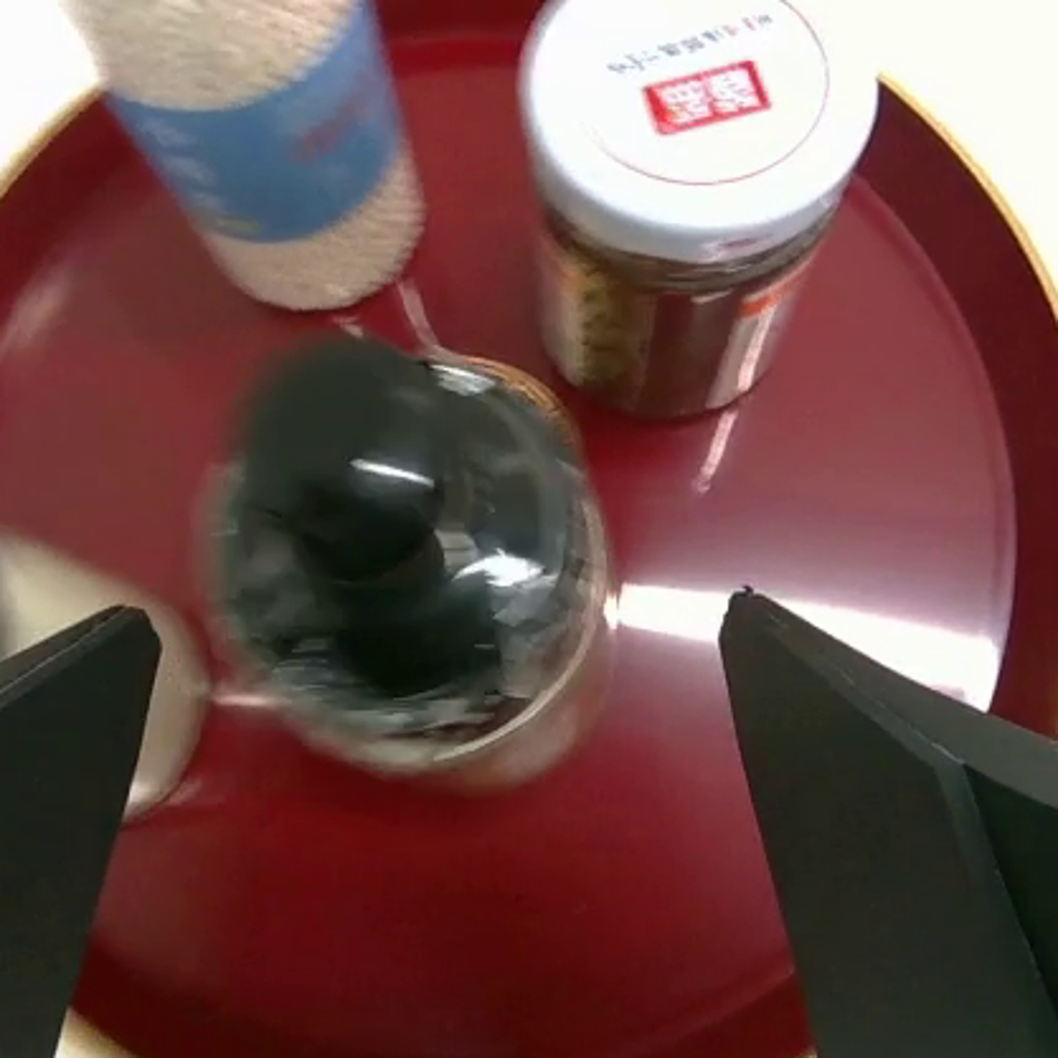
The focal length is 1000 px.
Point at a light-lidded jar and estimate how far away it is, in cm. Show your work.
Location: (698, 117)
Endpoints: (527, 126), (813, 250)
Size in the image = sqrt((813 - 527)^2 + (250 - 126)^2) = 312 px
Physical size ≈ 5.8 cm
Depth = focal length * physical size / size in the image = 1000 * 5.8 / 312 = 18.6 cm
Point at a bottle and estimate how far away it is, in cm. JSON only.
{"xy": [417, 582], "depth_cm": 13.8}
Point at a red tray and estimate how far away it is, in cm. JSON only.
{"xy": [315, 924], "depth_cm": 23.4}
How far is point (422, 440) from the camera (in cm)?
13.2
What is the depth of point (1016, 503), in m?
0.241
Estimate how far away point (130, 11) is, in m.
0.170
